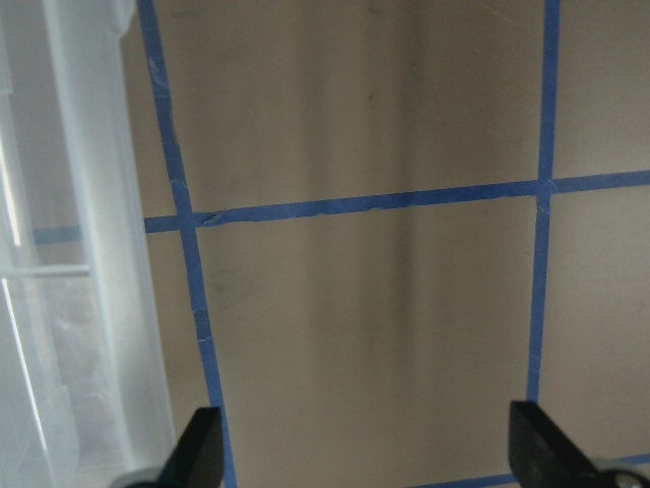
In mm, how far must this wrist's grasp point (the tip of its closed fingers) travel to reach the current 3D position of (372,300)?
172

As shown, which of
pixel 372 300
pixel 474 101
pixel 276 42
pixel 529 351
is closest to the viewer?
pixel 276 42

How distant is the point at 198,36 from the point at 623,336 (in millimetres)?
363

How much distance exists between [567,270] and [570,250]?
0.01 m

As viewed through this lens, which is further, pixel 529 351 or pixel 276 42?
pixel 529 351

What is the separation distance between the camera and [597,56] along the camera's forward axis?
0.29m

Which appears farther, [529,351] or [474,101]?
[529,351]

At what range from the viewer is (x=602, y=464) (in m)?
0.39

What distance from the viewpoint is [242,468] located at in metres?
0.36

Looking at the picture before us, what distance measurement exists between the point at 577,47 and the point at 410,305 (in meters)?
0.20

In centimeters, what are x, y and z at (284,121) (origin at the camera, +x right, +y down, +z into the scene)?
(-2.6, -7.5, 29.0)

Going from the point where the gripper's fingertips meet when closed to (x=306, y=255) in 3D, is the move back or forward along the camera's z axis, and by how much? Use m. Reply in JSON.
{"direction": "forward", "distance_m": 0.156}

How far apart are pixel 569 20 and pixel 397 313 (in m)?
0.21

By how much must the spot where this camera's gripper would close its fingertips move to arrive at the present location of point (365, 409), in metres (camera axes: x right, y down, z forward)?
(0.017, 0.066, 0.195)

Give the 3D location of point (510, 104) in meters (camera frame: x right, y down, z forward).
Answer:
(0.116, -0.088, 0.299)

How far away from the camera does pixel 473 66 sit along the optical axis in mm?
290

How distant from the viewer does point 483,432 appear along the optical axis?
371 millimetres

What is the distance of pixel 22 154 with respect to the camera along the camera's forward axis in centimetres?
28.0

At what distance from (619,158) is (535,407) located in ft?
0.81

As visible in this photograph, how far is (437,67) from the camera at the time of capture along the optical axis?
11.35 inches

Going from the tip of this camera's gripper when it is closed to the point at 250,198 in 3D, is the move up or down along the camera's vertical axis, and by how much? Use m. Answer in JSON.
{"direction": "up", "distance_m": 0.087}

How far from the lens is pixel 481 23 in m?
0.28

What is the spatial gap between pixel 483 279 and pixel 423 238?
0.180 ft

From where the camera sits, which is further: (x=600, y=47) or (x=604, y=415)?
(x=604, y=415)

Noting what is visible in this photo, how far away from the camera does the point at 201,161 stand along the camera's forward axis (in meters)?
0.29

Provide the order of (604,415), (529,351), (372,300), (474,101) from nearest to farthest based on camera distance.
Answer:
1. (474,101)
2. (372,300)
3. (529,351)
4. (604,415)

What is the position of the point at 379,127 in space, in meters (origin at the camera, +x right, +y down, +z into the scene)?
(0.033, -0.073, 0.296)
